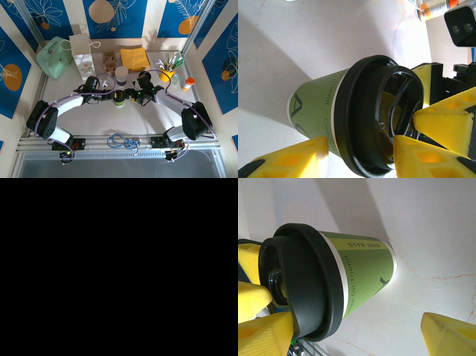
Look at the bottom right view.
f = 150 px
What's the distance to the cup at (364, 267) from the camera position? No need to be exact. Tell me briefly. Approximately 11 centimeters.
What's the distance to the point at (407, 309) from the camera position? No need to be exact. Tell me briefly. Approximately 17 centimeters.
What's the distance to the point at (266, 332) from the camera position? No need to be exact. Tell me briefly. Approximately 7 centimeters.
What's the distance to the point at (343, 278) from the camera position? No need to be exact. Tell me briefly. Approximately 9 centimeters.
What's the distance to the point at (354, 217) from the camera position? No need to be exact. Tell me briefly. Approximately 20 centimeters.
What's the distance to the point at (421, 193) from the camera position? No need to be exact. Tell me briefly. Approximately 14 centimeters.
